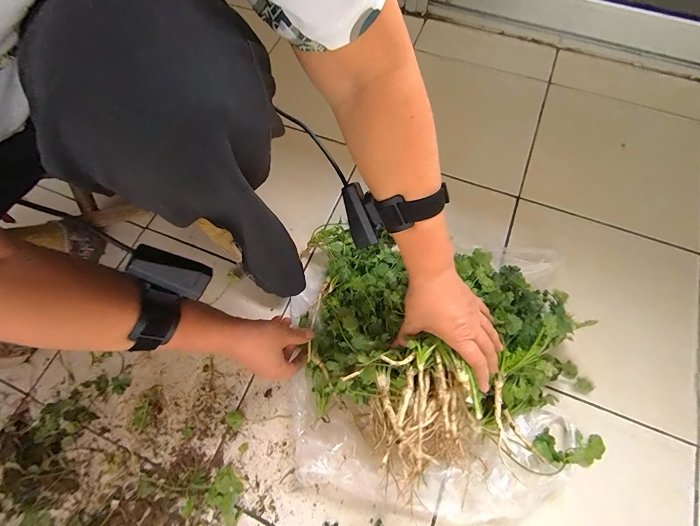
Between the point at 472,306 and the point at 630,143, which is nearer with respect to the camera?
the point at 472,306

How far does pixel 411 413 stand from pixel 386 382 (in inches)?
1.80

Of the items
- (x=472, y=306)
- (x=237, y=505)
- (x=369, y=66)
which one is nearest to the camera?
(x=369, y=66)

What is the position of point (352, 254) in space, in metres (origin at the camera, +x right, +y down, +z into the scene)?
(0.004, -0.013, 0.493)

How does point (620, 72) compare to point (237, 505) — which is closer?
point (237, 505)

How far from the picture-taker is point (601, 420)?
45.1cm

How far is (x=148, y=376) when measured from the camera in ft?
1.60

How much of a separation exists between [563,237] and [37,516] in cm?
88.7

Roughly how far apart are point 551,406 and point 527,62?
0.75 metres

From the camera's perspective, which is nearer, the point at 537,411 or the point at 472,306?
the point at 472,306

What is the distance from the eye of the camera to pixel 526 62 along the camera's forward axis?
0.76 meters

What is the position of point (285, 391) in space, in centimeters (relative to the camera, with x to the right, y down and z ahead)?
(-9.4, 18.8, 47.4)

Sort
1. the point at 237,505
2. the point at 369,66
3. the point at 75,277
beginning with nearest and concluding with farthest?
the point at 369,66, the point at 75,277, the point at 237,505

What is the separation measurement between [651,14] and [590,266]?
51.9cm

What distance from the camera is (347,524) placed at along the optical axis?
1.356 ft

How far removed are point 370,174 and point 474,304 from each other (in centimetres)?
19.5

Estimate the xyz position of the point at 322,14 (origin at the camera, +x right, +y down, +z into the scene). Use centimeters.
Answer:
(-1.8, -15.7, 20.4)

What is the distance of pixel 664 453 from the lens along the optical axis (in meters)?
0.43

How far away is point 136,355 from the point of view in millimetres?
497

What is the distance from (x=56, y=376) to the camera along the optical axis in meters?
0.49

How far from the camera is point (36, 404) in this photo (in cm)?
47.9

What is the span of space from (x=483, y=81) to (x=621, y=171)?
13.24 inches

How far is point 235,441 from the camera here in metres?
0.45
